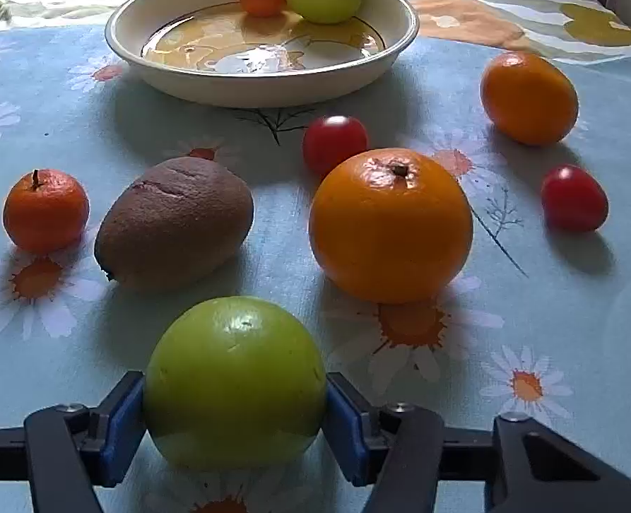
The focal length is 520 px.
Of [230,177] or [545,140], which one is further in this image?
[545,140]

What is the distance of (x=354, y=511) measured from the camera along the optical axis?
146mm

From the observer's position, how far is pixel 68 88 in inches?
12.07

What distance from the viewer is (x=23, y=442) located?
0.079m

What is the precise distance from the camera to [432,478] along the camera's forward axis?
75 mm

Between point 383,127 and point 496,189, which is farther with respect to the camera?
point 383,127

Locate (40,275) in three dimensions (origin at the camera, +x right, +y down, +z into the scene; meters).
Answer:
(-0.116, 0.008, 0.202)

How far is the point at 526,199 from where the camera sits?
0.812 feet

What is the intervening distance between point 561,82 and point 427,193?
0.143 meters

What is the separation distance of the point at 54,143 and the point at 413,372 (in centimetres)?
22.5

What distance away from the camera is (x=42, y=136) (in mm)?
270

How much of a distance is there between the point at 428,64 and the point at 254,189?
0.173m

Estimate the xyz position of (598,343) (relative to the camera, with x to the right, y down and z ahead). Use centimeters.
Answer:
(11.7, 3.4, 19.2)

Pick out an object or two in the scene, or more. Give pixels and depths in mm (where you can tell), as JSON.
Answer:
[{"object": "round green apple", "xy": [235, 381], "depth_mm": 112}, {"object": "cream ceramic bowl", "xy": [393, 35]}]

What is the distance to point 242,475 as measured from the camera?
0.499 ft

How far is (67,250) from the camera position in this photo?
0.212 metres

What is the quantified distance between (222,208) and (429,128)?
0.144 m

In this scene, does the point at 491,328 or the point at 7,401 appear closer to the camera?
the point at 7,401
